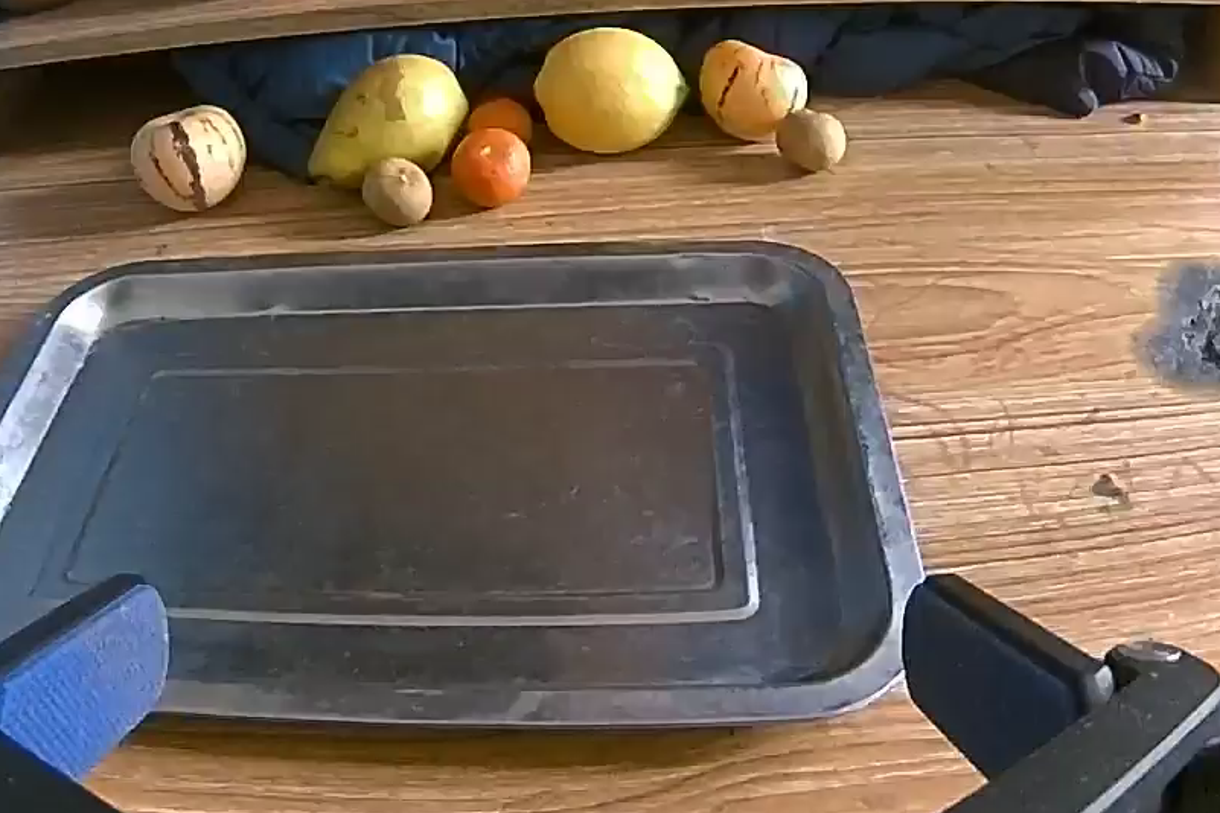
Reading across the image the way English is read, which one comes earlier, the pear or the firm smooth lemon?
Answer: The pear.
To get the firm smooth lemon sliding toward the pear, which side of it do I hit, left or right, camera view?
Answer: Right.
If both sat the same distance from one lamp, which of the bare metal tray at pixel (841, 329) or the pear would cast the smaller shadow?
Answer: The pear.
If you need the shorter item, which of the bare metal tray at pixel (841, 329) or the pear should you not choose?
Answer: The bare metal tray.
